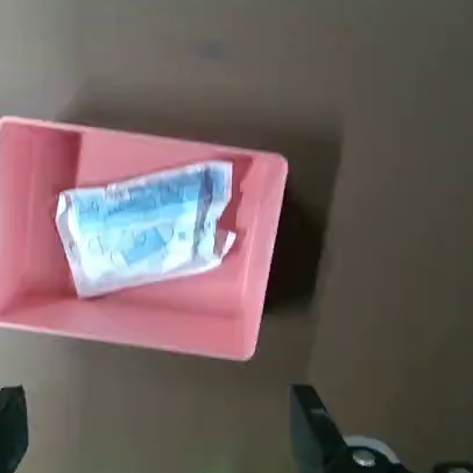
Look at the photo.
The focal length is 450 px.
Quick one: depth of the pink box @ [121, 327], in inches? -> Approx. 22.0 in
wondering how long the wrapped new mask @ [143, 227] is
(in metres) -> Approx. 0.213 m
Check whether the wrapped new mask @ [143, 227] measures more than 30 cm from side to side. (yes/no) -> No
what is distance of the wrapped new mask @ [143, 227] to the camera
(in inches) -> Approx. 22.8 in
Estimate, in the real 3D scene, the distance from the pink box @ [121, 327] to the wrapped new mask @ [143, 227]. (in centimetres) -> Approx. 12.8 cm
